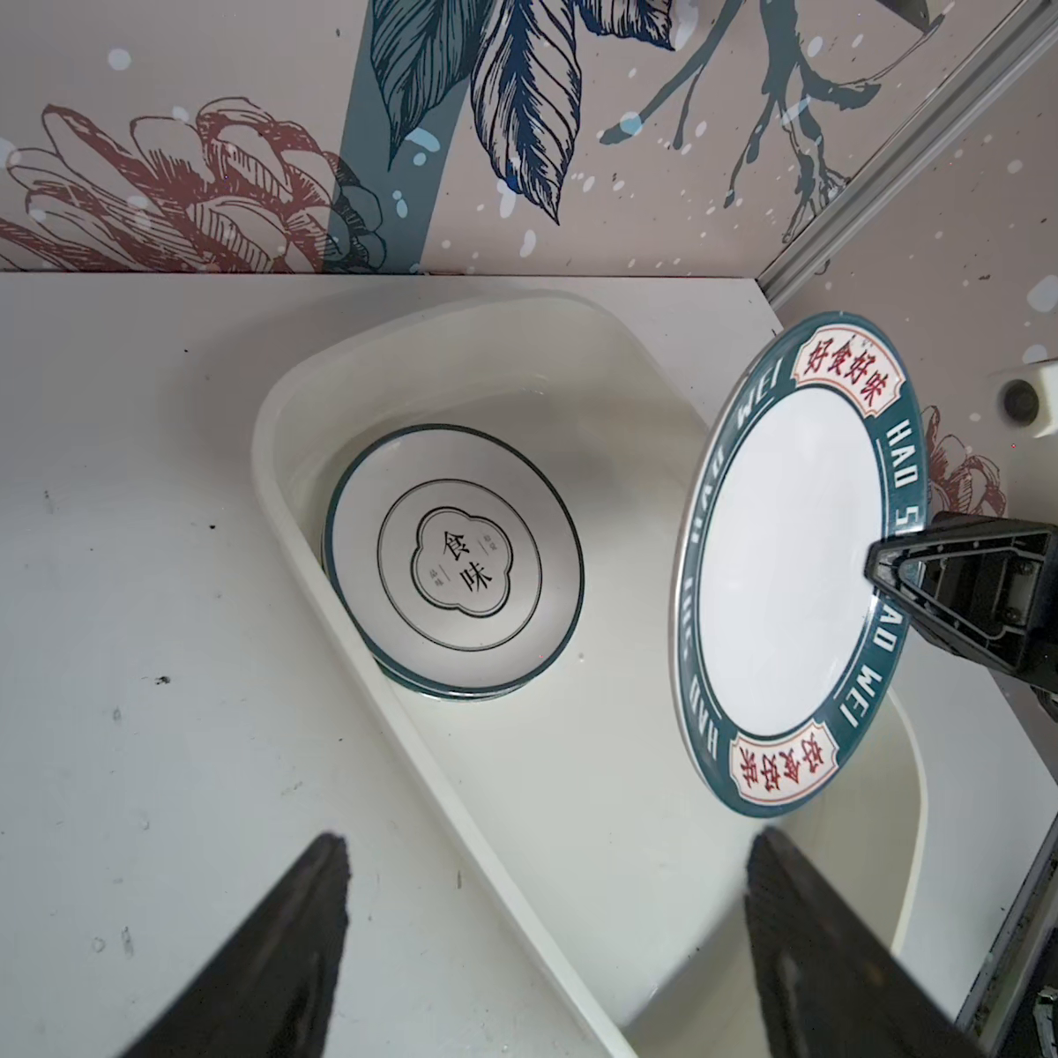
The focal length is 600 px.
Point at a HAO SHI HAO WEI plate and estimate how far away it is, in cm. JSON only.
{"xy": [811, 479], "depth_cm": 24.4}
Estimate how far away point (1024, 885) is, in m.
0.588
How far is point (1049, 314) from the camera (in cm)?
64.1
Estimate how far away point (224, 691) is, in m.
0.326
